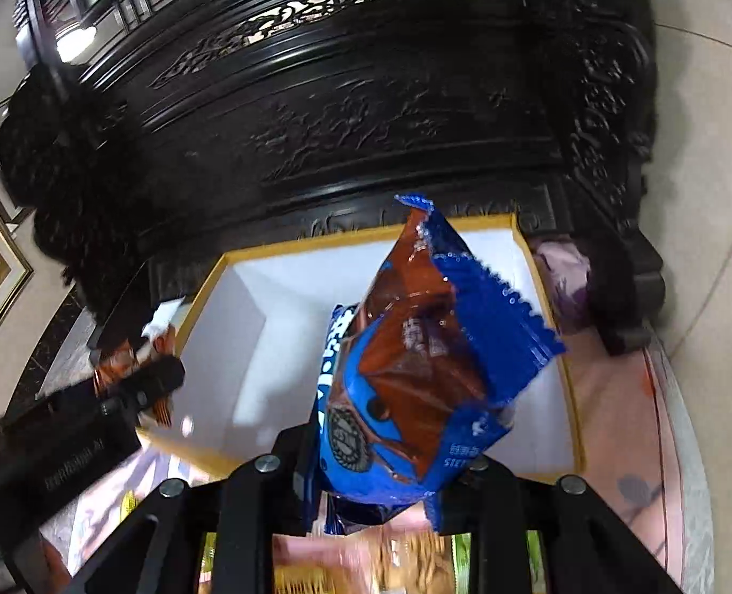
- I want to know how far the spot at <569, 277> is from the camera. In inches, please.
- 14.1 in
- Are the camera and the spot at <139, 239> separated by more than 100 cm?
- no
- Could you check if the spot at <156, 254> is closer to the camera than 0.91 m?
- yes
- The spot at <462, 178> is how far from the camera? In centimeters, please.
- 35.8 cm
